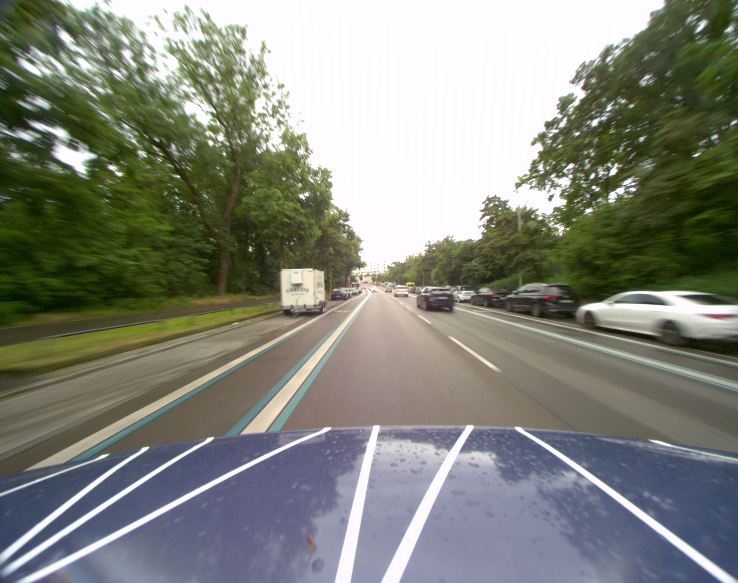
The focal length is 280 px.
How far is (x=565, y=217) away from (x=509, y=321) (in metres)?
26.7

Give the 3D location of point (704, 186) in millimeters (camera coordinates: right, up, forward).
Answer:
(12663, 3972, 9998)

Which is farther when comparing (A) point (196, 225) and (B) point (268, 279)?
(B) point (268, 279)

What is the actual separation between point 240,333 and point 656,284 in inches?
706

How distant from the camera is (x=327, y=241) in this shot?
33.0 metres

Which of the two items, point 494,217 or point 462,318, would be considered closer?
point 462,318

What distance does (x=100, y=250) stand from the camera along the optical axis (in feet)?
39.2

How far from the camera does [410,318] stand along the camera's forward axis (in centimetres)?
1335

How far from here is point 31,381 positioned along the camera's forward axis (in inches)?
198

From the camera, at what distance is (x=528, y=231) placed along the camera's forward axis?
67.4ft

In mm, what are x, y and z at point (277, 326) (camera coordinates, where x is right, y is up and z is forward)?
(-3899, -1516, 12044)

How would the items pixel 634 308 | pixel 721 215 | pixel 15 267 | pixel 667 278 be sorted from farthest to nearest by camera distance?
pixel 15 267
pixel 667 278
pixel 721 215
pixel 634 308

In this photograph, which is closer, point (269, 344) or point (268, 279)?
point (269, 344)

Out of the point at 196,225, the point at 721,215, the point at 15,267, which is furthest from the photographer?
the point at 196,225

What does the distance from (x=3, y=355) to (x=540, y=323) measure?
1626cm

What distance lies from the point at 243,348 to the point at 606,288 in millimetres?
16748

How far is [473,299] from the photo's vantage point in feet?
72.2

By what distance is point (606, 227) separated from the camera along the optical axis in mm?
13089

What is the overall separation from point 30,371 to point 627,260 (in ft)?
65.5

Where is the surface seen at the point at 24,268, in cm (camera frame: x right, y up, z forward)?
(-1282, 86, 1071)

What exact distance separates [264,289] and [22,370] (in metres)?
25.1

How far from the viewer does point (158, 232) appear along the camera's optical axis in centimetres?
1513

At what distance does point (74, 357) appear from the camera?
6062mm
